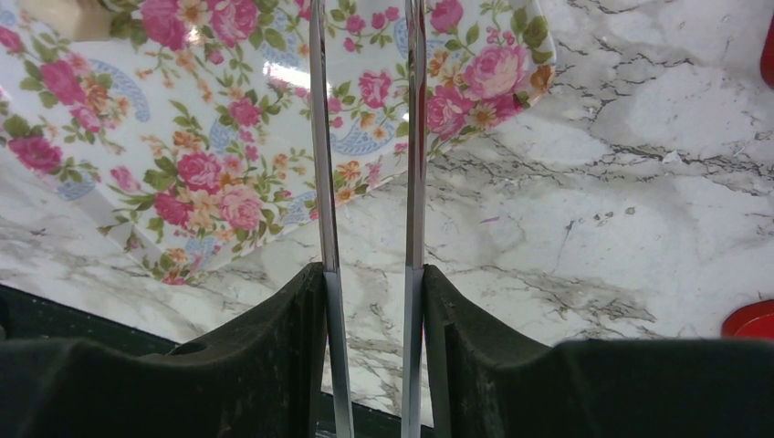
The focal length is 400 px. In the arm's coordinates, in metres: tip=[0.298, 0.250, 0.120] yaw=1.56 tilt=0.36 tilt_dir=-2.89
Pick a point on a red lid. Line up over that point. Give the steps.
Red lid: pixel (748, 323)
Where the gripper would land: (395, 178)
Error right in the picture ≈ 0.238 m
Error up in the picture ≈ -0.104 m
Picture right, in the arm's axes = (cos(yaw), sin(yaw)) = (cos(1.56), sin(1.56)) = (0.011, 1.000)
Picture up, in the arm's axes = (-sin(yaw), cos(yaw)) = (-1.000, 0.011)
Move = error right * picture right + error up * picture up = 0.238 * (0.011, 1.000) + (-0.104) * (-1.000, 0.011) = (0.107, 0.237) m
Target = tip + move = (0.298, 0.250) + (0.107, 0.237) = (0.405, 0.487) m
Length of the move = sqrt(0.107^2 + 0.237^2) = 0.260 m
Already lined up (within 0.02 m)? 0.260 >= 0.02, so no
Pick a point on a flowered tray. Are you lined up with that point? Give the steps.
Flowered tray: pixel (154, 118)
Where the gripper would land: (395, 178)
Error right in the picture ≈ -0.144 m
Error up in the picture ≈ 0.029 m
Picture right, in the arm's axes = (cos(yaw), sin(yaw)) = (cos(1.56), sin(1.56)) = (0.011, 1.000)
Picture up, in the arm's axes = (-sin(yaw), cos(yaw)) = (-1.000, 0.011)
Move = error right * picture right + error up * picture up = -0.144 * (0.011, 1.000) + 0.029 * (-1.000, 0.011) = (-0.031, -0.144) m
Target = tip + move = (0.298, 0.250) + (-0.031, -0.144) = (0.267, 0.106) m
Length of the move = sqrt((-0.031)^2 + (-0.144)^2) = 0.147 m
Lined up (within 0.02 m)? 0.147 >= 0.02, so no
